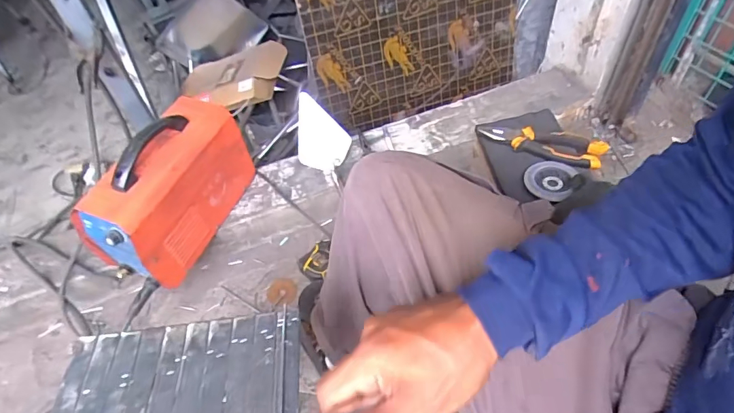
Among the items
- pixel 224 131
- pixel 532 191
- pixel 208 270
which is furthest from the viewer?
pixel 208 270

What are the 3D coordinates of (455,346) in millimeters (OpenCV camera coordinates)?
(56, 88, 277)

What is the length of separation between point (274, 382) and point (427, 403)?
0.742 ft

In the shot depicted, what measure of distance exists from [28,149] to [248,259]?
4.357 ft

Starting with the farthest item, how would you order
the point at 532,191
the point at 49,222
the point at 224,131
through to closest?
the point at 49,222, the point at 224,131, the point at 532,191

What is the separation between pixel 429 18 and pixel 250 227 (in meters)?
0.655

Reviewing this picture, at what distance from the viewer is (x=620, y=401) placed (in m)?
0.364

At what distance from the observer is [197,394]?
449mm

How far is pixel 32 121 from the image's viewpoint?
5.974 ft

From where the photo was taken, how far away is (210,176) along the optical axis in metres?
0.874

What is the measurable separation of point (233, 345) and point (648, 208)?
0.409 meters

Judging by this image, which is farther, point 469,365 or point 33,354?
point 33,354

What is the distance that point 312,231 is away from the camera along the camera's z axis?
1019 millimetres

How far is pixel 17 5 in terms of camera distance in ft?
7.026

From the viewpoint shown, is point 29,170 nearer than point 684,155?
No

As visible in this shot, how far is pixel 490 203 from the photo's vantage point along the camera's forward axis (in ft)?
1.533

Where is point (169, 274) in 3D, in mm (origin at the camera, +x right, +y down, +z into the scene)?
(-371, 128, 826)

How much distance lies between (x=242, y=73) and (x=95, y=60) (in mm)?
644

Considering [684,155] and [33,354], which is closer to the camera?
[684,155]

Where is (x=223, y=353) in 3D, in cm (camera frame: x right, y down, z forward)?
(-15.4, 15.8, 47.2)

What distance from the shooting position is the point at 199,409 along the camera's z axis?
44.0 cm

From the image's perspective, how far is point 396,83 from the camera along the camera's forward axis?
113.6cm

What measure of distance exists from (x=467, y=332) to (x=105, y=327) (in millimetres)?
915
